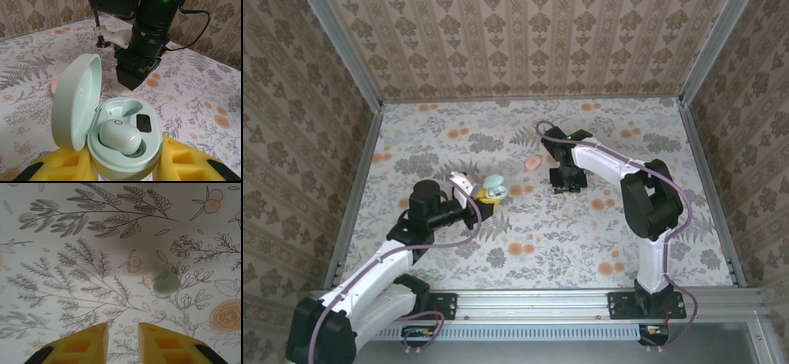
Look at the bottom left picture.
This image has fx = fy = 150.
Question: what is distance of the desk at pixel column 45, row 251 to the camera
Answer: 112 millimetres

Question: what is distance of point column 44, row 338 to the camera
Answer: 147 millimetres

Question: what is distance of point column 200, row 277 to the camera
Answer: 122 millimetres

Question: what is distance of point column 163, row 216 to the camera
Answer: 104 millimetres

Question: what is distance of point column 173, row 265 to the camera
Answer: 118 millimetres

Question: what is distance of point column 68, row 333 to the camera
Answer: 144 millimetres

